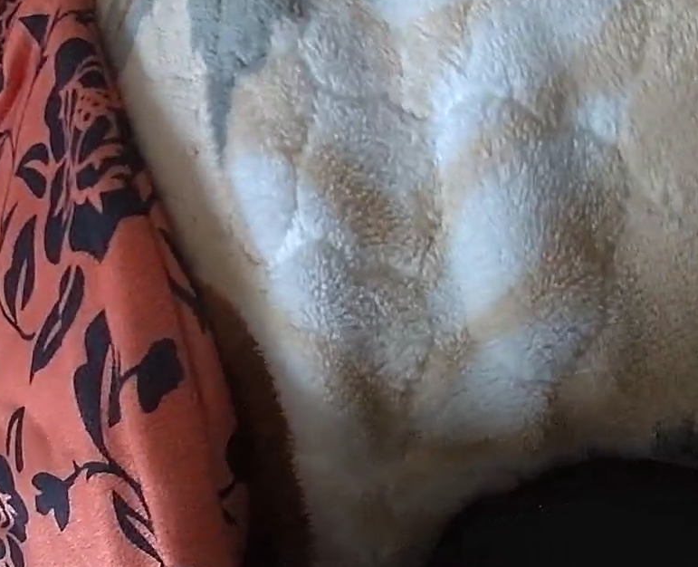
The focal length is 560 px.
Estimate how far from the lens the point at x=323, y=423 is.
101 mm
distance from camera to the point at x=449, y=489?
97 mm
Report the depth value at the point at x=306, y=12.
93 mm
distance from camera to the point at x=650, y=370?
76 mm
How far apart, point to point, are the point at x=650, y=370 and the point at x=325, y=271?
56 mm
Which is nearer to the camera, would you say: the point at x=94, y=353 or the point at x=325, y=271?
the point at x=325, y=271
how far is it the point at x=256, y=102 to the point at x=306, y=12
20 mm
